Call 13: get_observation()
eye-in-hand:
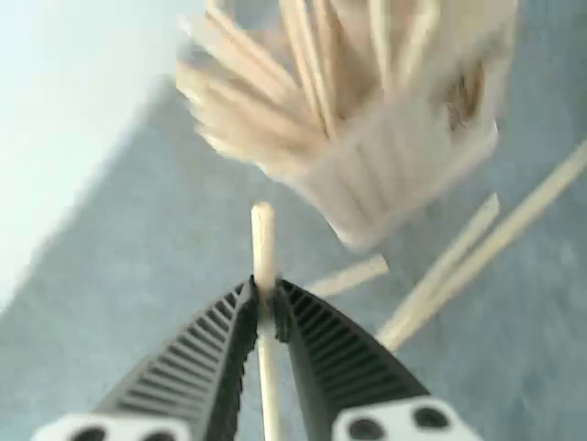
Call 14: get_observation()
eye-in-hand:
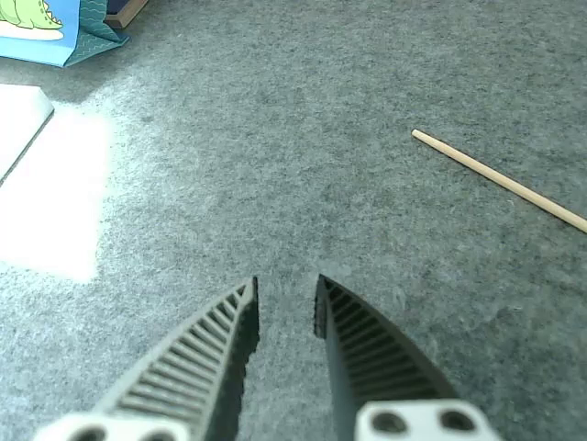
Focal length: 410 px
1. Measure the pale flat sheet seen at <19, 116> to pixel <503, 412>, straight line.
about 38 cm
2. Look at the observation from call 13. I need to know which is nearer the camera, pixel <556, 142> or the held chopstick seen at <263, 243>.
the held chopstick seen at <263, 243>
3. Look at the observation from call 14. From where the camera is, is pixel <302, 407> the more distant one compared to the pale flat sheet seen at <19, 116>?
no
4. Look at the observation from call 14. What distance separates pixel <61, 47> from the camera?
about 35 cm
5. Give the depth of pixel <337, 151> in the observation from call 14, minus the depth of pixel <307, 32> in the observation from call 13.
9 cm
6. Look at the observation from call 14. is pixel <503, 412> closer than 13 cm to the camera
no
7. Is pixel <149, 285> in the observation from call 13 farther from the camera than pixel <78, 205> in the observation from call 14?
yes
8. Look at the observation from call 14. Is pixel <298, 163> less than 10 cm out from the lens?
no
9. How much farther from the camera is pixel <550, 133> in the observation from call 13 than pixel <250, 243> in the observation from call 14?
4 cm
